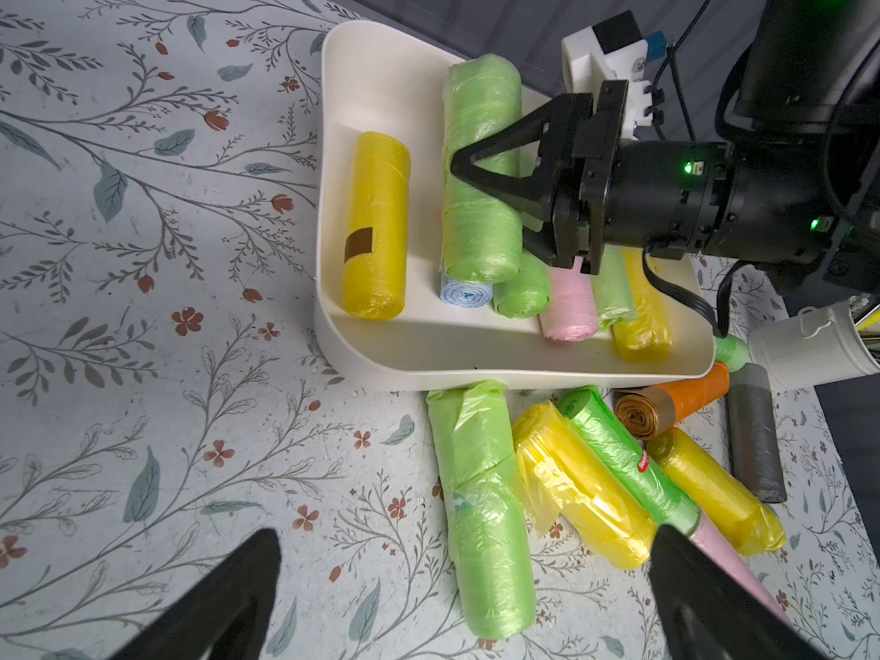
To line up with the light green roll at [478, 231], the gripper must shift right.
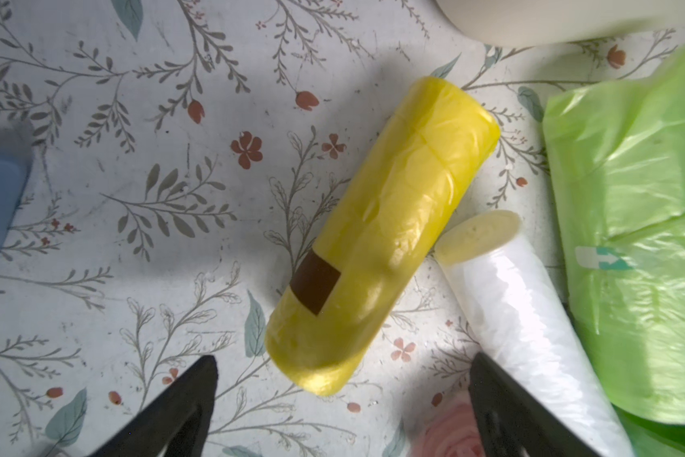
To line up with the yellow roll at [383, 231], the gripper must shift right.
